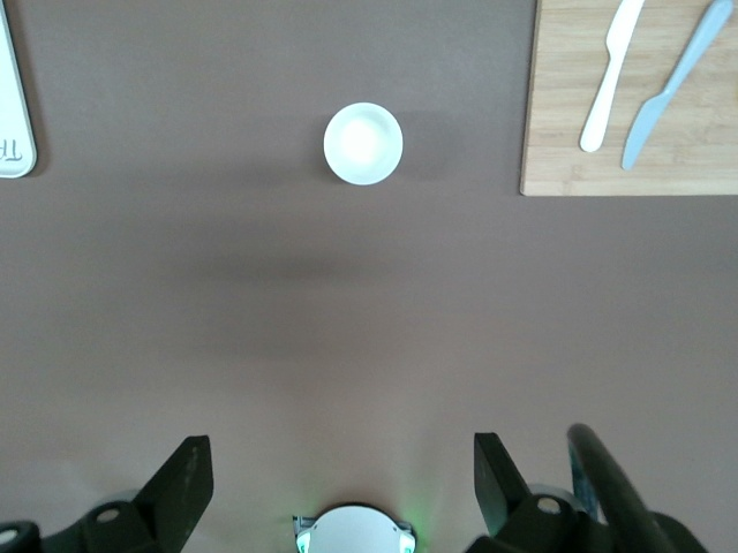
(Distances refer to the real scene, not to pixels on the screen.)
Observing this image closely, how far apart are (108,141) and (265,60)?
20.8 cm

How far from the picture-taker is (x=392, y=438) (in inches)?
25.35

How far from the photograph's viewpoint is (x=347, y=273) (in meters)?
0.559

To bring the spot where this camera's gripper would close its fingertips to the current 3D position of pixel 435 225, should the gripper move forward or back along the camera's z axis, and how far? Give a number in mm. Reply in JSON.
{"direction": "forward", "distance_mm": 370}

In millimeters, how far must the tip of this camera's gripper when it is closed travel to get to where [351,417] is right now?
491

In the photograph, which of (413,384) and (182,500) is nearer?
(182,500)

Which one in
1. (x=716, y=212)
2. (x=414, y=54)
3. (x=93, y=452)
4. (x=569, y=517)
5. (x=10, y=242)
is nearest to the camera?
(x=569, y=517)

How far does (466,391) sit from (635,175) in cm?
33.7

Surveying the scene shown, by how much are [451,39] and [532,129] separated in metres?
0.128

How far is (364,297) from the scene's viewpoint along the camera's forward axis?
0.570m

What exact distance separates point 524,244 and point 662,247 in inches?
6.54

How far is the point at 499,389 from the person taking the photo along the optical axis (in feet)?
1.999

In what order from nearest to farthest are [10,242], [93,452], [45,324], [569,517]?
1. [569,517]
2. [10,242]
3. [45,324]
4. [93,452]

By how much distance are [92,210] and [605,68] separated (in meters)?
0.605

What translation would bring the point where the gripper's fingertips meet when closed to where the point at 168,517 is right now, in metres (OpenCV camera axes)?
(-0.043, 0.004, -0.046)

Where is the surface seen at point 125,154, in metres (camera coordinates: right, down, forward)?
(-0.288, -0.144, 0.517)

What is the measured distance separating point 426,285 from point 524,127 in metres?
0.214

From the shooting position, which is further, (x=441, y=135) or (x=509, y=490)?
(x=441, y=135)

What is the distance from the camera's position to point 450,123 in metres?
0.494

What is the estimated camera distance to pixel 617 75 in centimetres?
45.6

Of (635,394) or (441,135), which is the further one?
(635,394)

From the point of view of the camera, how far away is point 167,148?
1.684 ft

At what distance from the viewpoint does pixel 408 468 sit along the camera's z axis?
662 millimetres

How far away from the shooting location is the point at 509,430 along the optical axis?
2.074ft

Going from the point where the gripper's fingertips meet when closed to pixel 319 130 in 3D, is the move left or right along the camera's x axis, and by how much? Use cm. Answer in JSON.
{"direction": "left", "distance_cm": 4.7}

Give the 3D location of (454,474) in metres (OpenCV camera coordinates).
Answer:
(0.124, 0.293, 0.663)

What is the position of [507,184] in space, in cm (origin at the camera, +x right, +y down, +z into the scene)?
(15.7, -10.8, 51.5)
